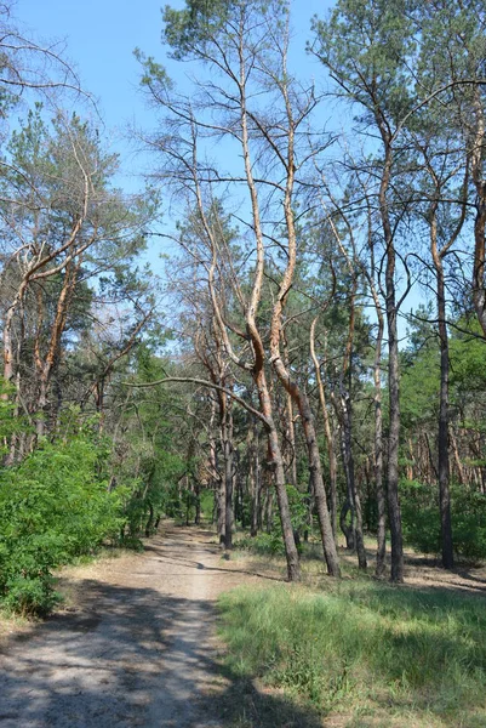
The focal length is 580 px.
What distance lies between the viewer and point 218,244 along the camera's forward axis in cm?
1802

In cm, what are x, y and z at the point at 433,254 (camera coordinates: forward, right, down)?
(1572, 517, -298)

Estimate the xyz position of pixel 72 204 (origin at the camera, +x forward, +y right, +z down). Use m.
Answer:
(15.19, -4.48, -4.18)

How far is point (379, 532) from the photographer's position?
60.1 ft

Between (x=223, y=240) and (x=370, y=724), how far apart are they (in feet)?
46.6

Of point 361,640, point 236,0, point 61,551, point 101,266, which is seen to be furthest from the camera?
point 101,266

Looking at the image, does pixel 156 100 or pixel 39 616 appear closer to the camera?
pixel 39 616

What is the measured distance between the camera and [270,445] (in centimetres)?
1449

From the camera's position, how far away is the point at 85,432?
13.4m

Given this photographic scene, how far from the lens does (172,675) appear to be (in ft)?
20.8

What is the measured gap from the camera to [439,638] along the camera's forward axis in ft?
22.4

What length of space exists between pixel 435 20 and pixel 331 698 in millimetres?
11039

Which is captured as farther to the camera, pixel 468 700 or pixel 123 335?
pixel 123 335

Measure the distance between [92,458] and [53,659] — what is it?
4.87 meters

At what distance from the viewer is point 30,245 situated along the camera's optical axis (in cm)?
1484

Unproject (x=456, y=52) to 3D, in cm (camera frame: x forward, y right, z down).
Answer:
(953, 351, -512)

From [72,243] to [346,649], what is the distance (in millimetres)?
12019

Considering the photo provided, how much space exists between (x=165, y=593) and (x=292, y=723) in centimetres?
820

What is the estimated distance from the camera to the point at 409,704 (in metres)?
4.97

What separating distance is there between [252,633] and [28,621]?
10.5ft

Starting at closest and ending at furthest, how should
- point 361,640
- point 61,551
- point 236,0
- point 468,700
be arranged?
point 468,700 < point 361,640 < point 61,551 < point 236,0

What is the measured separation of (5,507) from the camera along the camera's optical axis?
7770 mm
